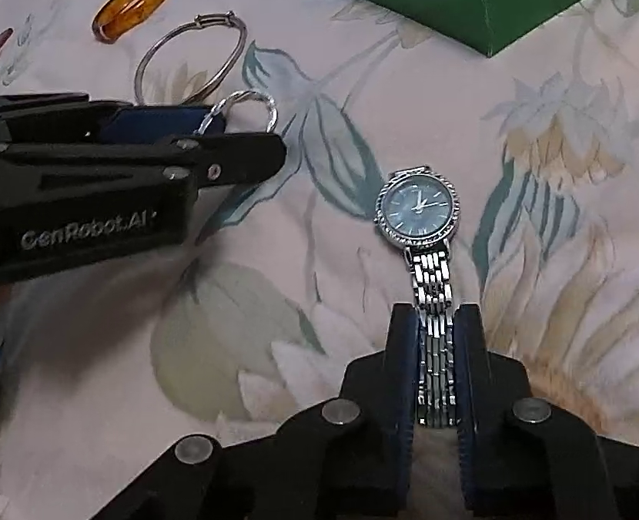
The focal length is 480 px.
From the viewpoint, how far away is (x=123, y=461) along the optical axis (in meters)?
0.117

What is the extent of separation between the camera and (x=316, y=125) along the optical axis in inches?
6.19

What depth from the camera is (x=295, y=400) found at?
0.110m

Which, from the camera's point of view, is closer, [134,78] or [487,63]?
[487,63]

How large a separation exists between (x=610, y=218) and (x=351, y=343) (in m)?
0.071

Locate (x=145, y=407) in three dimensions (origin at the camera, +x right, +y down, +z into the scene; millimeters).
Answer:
(-50, 42, 124)

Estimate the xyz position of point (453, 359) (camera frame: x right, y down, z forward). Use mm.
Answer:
(28, 22, 97)

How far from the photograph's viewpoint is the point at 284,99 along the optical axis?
0.563ft

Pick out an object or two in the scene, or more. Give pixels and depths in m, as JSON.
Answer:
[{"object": "silver watch", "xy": [419, 204], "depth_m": 0.125}]

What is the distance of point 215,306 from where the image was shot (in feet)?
0.440

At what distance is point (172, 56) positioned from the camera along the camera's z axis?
231 mm

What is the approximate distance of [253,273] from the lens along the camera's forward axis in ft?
0.443

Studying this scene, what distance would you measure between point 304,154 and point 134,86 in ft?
0.443

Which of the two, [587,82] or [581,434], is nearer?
[581,434]

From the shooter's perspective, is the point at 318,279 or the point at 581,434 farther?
the point at 318,279

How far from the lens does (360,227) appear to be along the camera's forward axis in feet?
0.424

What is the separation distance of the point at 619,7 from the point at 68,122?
22.0 cm

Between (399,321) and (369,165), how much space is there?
2.09 inches
